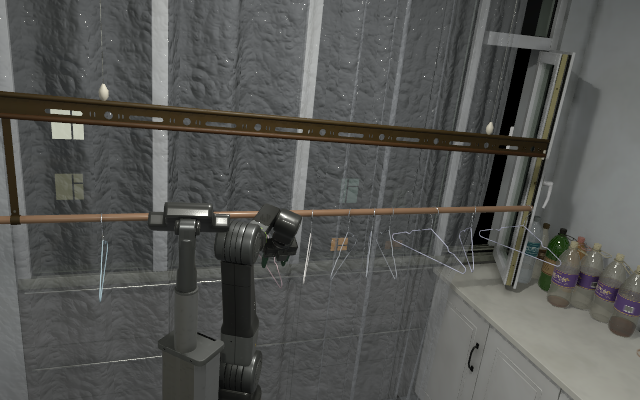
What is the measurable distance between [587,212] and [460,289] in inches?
29.84

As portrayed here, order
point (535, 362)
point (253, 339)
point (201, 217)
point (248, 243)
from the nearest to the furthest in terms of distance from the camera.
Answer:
1. point (201, 217)
2. point (248, 243)
3. point (253, 339)
4. point (535, 362)

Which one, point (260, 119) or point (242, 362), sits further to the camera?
point (260, 119)

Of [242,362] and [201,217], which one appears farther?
[242,362]

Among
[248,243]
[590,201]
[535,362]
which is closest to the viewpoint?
[248,243]

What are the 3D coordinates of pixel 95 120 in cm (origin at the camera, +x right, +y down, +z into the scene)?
(-69.7, -24.7, 158.3)

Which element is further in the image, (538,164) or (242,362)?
(538,164)

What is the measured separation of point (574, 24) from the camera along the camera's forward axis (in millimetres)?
2493

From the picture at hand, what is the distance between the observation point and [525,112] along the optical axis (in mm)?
2609

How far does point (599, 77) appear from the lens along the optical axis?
2.49 m

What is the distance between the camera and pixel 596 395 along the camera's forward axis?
1840mm

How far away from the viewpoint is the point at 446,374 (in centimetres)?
264.2

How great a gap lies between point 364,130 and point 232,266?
2.810 ft

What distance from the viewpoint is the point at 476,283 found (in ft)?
8.51

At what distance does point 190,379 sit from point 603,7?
98.43 inches

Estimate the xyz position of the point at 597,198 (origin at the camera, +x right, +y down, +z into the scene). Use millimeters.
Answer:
(1367, -7, 2509)

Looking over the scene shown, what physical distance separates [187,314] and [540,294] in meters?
2.00

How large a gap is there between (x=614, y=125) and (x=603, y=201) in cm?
36.6

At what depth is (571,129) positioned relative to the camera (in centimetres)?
265.6

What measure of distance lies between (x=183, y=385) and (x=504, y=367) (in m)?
1.55

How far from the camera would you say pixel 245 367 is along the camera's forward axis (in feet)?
4.60

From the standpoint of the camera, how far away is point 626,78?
235.1 centimetres

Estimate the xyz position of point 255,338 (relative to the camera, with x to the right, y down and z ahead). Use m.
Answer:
(-0.178, 0.382, 1.407)
